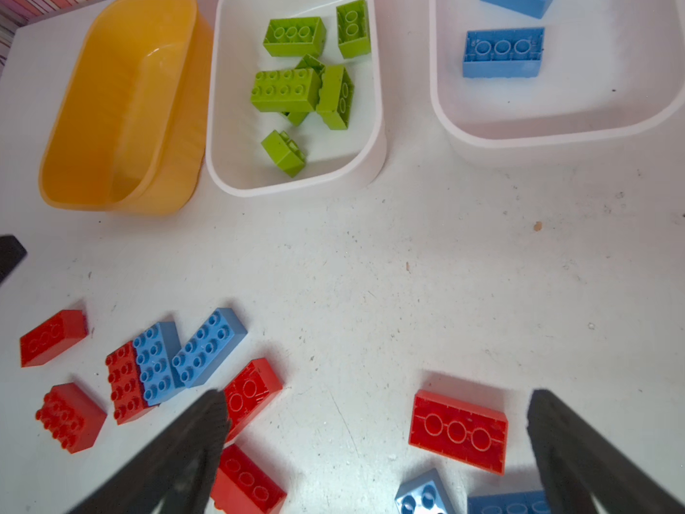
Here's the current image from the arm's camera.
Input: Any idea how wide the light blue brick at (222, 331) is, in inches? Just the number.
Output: 1.3
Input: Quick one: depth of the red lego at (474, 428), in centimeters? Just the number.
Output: 22.5
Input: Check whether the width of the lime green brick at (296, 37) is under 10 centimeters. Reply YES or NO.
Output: YES
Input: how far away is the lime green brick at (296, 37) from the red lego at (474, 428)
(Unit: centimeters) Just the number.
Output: 37.9
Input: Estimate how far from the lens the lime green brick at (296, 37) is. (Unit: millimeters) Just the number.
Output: 354
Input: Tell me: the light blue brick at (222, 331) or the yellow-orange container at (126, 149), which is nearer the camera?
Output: light blue brick
